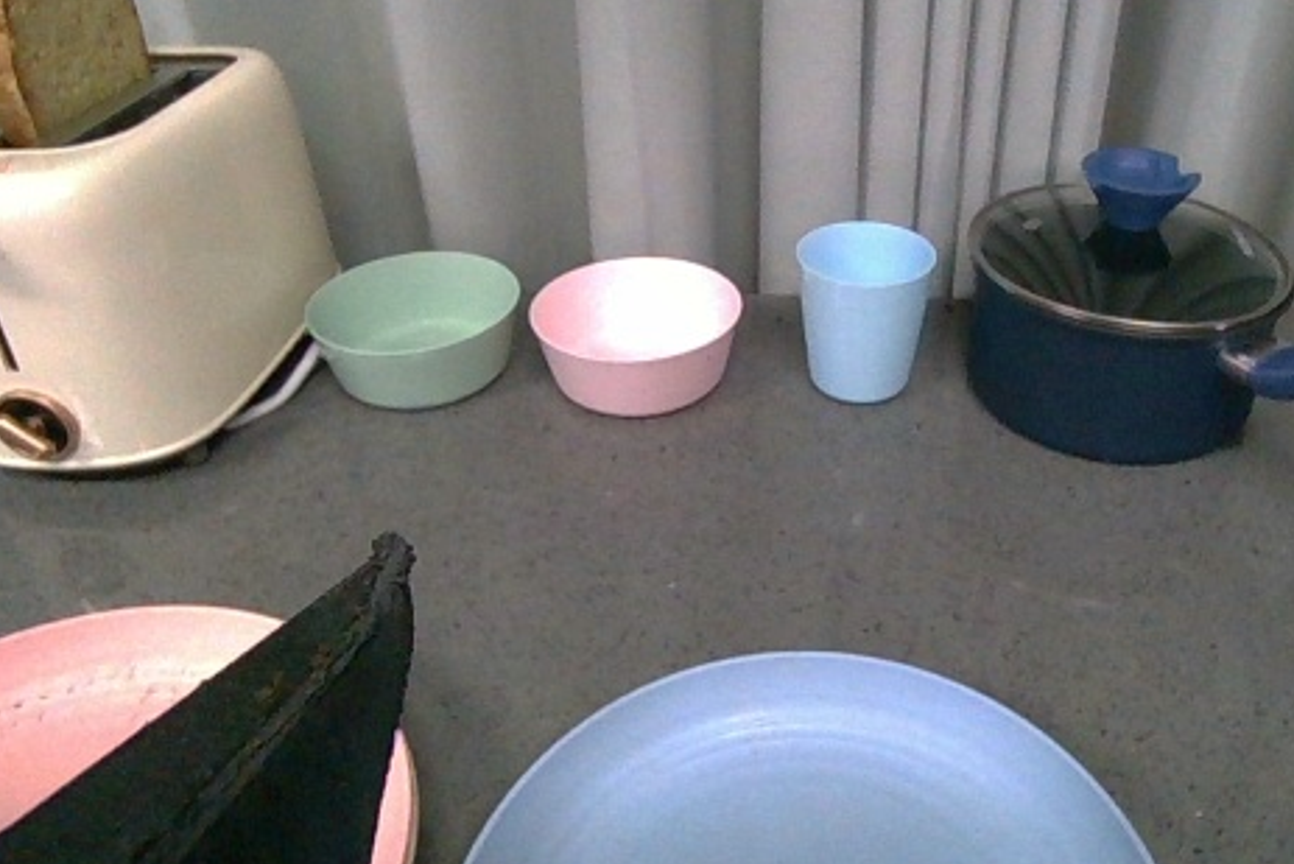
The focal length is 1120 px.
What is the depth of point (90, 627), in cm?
42.2
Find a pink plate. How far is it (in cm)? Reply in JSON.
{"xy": [1, 720], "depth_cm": 40.3}
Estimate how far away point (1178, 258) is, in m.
0.586
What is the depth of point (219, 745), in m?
0.073
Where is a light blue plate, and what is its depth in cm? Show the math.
Location: (769, 823)
Edges: (487, 826), (1127, 826)
Span in pixels = 1127 − 487 = 640 px
Physical span ≈ 20.7 cm
Depth = focal length × physical span / span in pixels = 1120 × 20.7 / 640 = 36.2 cm
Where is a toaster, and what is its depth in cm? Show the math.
Location: (107, 283)
Edges: (72, 135), (179, 453)
Span in pixels = √((179 − 72)² + (453 − 135)²) = 336 px
Physical span ≈ 15.7 cm
Depth = focal length × physical span / span in pixels = 1120 × 15.7 / 336 = 52.3 cm
